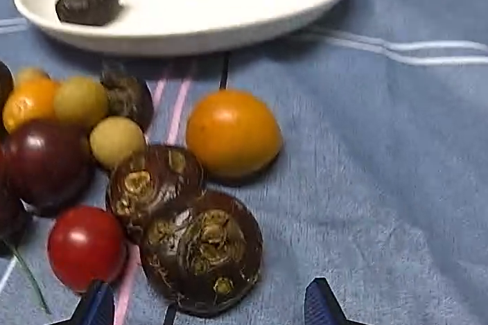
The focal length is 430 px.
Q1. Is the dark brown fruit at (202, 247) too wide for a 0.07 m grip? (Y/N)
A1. N

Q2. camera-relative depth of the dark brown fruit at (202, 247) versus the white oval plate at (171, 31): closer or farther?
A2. Closer

